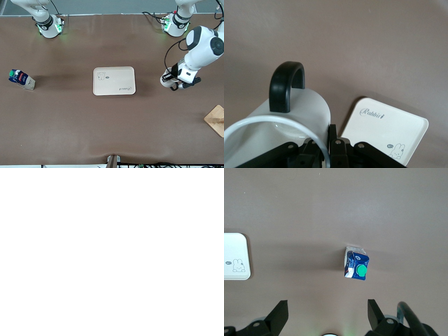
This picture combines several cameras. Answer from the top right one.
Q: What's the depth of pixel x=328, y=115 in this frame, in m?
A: 0.153 meters
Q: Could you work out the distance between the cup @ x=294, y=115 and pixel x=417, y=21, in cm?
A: 43.6 centimeters
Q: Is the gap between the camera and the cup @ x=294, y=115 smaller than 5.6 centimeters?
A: no
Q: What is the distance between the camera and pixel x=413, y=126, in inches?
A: 18.8 inches
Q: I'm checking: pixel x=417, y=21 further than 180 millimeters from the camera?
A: yes
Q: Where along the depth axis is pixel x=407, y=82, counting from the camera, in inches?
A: 16.9 inches
